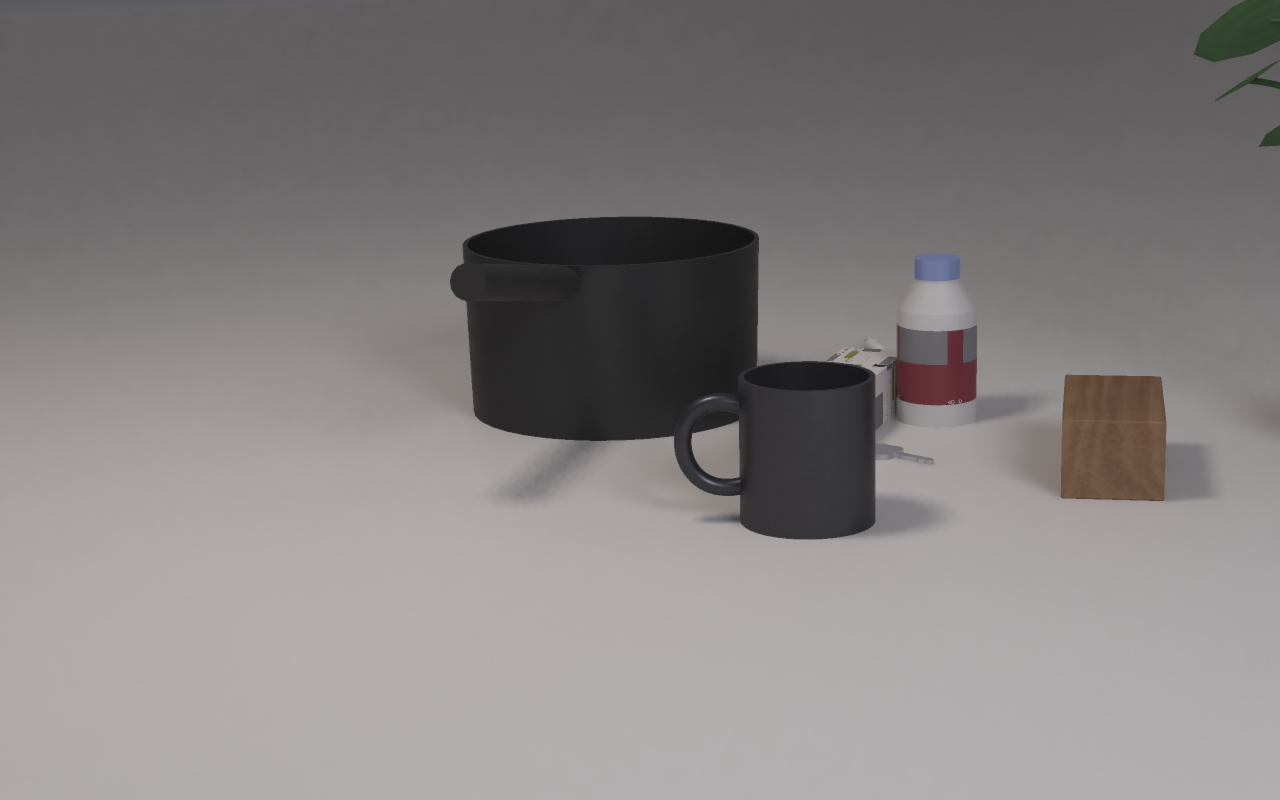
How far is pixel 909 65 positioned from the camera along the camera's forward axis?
3933 millimetres

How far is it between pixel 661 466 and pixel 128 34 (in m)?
3.83

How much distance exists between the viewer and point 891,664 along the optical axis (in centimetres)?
109.7

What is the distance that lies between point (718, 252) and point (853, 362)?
5.95 inches

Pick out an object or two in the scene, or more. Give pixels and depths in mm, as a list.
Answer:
- block (1113,438): 1348 mm
- pot (608,323): 1499 mm

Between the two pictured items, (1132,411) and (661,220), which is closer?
(1132,411)

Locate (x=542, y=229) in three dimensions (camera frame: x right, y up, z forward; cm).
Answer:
(-6.9, 12.1, 166.9)

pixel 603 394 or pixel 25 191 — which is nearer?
pixel 603 394

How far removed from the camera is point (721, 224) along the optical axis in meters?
1.64

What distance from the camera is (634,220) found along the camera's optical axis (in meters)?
1.68

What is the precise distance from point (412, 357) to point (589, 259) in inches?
7.08

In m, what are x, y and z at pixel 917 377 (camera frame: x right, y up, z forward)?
(0.180, 0.015, 1.529)

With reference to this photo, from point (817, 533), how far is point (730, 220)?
1119 millimetres

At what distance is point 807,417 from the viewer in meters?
1.28

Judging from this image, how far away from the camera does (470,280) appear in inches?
52.58

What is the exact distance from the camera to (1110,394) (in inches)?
55.45

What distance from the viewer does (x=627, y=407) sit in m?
1.51

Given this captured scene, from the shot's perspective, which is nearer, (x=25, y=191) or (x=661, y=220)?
(x=661, y=220)
